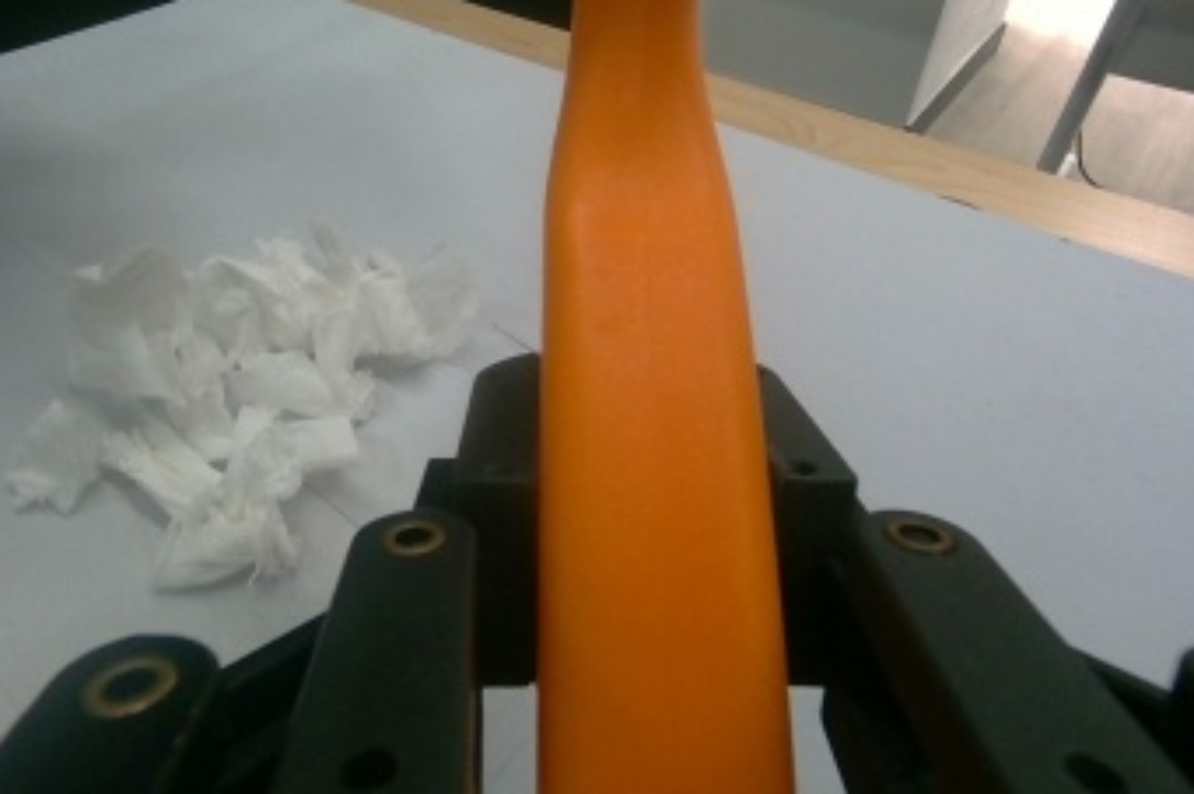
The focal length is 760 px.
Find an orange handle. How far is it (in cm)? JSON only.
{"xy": [663, 718], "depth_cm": 6.5}
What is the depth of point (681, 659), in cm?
6.7
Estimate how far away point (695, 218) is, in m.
0.089
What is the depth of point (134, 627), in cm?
20.8
